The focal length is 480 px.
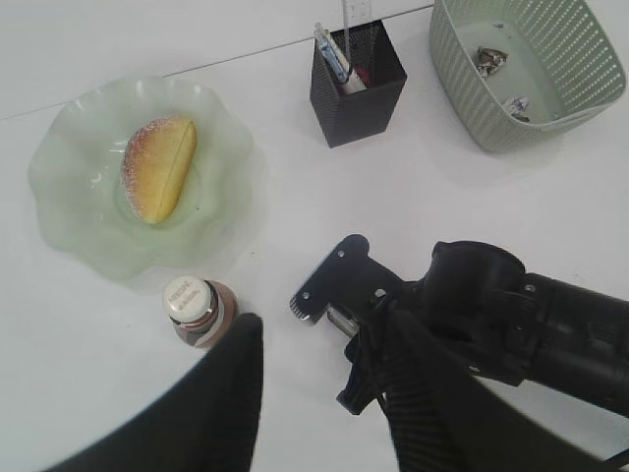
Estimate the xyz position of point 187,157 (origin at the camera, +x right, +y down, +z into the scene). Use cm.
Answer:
(-13.3, -6.5, 50.2)

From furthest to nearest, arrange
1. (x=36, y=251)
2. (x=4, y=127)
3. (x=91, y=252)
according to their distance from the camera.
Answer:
(x=4, y=127), (x=36, y=251), (x=91, y=252)

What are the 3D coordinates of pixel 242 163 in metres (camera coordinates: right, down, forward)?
(-0.077, -0.060, 0.511)

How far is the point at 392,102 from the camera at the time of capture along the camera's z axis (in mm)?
505

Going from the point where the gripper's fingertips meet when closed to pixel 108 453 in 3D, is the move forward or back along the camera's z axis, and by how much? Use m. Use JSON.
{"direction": "back", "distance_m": 0.056}

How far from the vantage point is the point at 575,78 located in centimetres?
56.6

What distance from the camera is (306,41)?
60.7 centimetres

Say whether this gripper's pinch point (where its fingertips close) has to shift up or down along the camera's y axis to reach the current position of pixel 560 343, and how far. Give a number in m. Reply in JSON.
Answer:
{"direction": "down", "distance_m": 0.033}

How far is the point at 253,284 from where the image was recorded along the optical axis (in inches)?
19.97

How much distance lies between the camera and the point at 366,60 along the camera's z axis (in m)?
0.526

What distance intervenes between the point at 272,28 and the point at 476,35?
0.852ft

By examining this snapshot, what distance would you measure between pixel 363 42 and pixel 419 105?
0.393ft

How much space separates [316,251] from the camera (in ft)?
1.715

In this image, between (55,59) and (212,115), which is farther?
(55,59)

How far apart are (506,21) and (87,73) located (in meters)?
0.524

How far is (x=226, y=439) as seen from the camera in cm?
8.0

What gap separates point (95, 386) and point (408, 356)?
18.03 inches

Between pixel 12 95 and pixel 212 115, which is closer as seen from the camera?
pixel 212 115

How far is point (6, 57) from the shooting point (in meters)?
0.578

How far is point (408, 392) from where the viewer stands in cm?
9.5

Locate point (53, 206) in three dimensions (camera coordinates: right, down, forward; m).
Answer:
(-0.254, -0.014, 0.472)

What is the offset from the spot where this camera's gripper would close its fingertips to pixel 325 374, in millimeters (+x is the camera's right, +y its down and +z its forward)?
(8, 121, 362)

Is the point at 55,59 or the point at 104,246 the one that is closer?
the point at 104,246

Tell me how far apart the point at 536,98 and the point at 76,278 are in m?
0.565

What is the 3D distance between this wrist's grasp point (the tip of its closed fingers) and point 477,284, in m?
0.181

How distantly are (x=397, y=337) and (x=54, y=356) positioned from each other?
0.471 meters

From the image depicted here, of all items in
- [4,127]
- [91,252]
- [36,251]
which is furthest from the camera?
[4,127]
